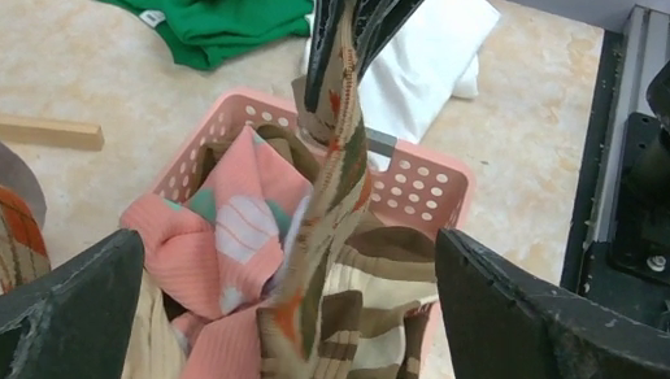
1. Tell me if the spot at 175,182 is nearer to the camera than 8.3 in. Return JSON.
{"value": false}
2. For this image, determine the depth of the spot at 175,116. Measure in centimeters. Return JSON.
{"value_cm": 54.0}
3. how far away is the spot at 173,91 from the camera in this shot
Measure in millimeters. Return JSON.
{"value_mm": 560}
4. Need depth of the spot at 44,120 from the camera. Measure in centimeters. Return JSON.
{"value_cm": 49.0}
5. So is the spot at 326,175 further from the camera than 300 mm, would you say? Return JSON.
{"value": false}
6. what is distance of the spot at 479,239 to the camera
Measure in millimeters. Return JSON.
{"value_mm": 491}
